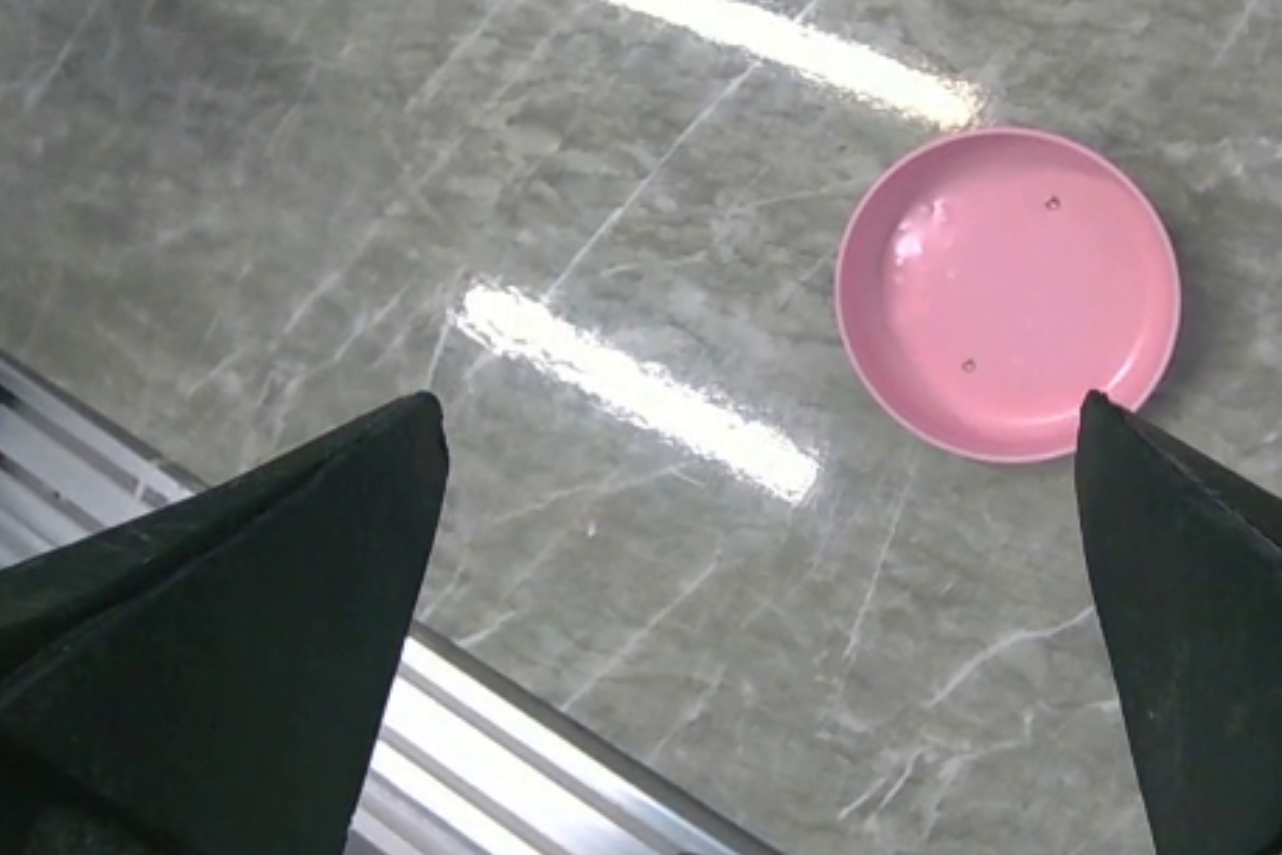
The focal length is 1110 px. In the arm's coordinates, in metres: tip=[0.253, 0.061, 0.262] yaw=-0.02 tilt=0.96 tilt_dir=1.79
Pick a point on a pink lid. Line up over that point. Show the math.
Pink lid: at (1008, 292)
Where the gripper would land: (1018, 371)
Error right in the image ≈ -0.003 m
Error up in the image ≈ 0.027 m
Image right, in the arm's axes = (cos(yaw), sin(yaw)) = (cos(-0.02), sin(-0.02)) = (1.000, -0.020)
Image up, in the arm's axes = (-sin(yaw), cos(yaw)) = (0.020, 1.000)
Move = error right * image right + error up * image up = -0.003 * (1.000, -0.020) + 0.027 * (0.020, 1.000) = (-0.002, 0.027) m
Target = tip + move = (0.253, 0.061) + (-0.002, 0.027) = (0.251, 0.088) m
Distance to move = sqrt((-0.002)^2 + 0.027^2) = 0.027 m
Lined up before the move (within 0.02 m)? 0.027 >= 0.02, so no
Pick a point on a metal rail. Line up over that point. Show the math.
Metal rail: at (576, 769)
Where the gripper would land: (1018, 371)
Error right in the image ≈ -0.176 m
Error up in the image ≈ -0.162 m
Image right, in the arm's axes = (cos(yaw), sin(yaw)) = (cos(-0.02), sin(-0.02)) = (1.000, -0.020)
Image up, in the arm's axes = (-sin(yaw), cos(yaw)) = (0.020, 1.000)
Move = error right * image right + error up * image up = -0.176 * (1.000, -0.020) + (-0.162) * (0.020, 1.000) = (-0.179, -0.158) m
Target = tip + move = (0.253, 0.061) + (-0.179, -0.158) = (0.074, -0.097) m
Distance to move = sqrt((-0.179)^2 + (-0.158)^2) = 0.239 m
Lined up before the move (within 0.02 m)? 0.239 >= 0.02, so no
